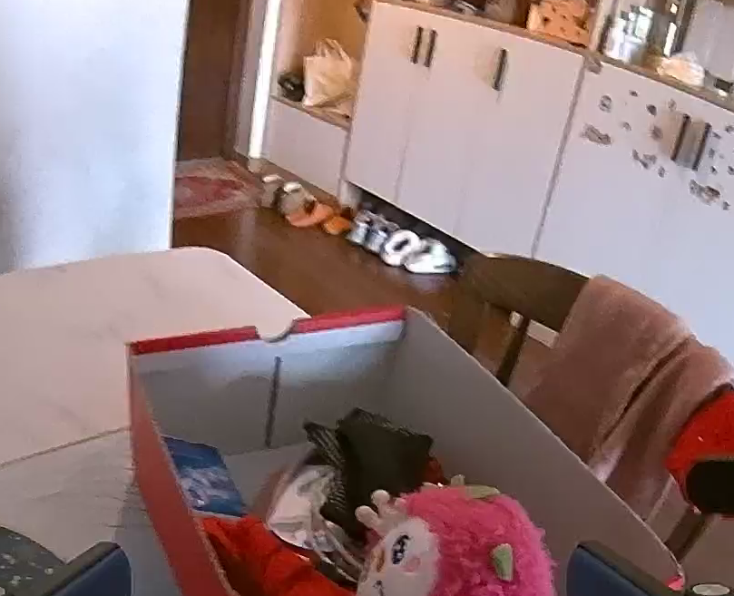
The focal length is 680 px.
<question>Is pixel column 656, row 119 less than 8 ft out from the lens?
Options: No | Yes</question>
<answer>Yes</answer>
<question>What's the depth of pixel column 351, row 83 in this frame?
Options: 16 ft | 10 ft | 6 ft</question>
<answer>10 ft</answer>
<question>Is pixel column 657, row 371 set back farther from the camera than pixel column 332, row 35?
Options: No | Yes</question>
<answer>No</answer>
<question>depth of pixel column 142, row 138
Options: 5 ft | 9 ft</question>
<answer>5 ft</answer>
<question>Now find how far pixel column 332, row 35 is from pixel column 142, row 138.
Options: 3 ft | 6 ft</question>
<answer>6 ft</answer>
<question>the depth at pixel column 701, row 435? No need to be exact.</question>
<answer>2 ft</answer>
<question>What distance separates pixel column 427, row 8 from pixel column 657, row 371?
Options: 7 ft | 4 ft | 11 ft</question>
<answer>7 ft</answer>
